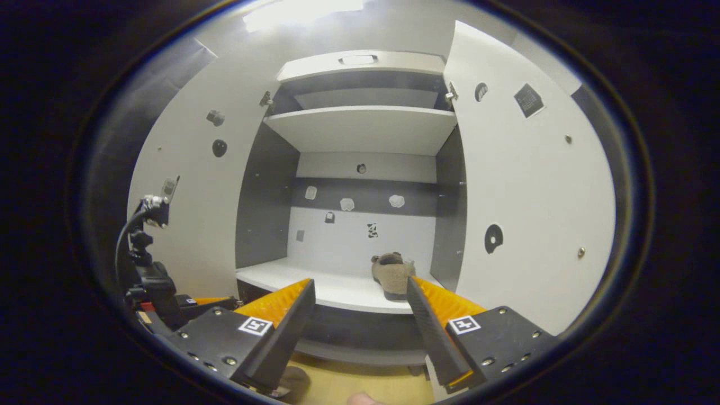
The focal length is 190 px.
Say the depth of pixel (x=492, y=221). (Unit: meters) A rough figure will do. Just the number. 0.18
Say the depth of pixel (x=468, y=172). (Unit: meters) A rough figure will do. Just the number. 0.26
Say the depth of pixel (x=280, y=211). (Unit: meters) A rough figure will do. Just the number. 0.54
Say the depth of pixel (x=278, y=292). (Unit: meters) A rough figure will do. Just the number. 0.11
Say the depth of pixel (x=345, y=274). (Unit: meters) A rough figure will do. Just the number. 0.49
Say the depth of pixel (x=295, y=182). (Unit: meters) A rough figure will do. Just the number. 0.61
